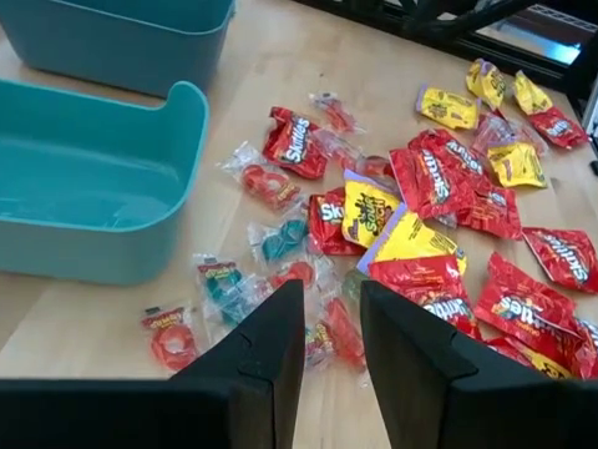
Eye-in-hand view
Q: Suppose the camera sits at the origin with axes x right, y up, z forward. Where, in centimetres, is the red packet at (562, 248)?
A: 24.8, -1.9, 38.1
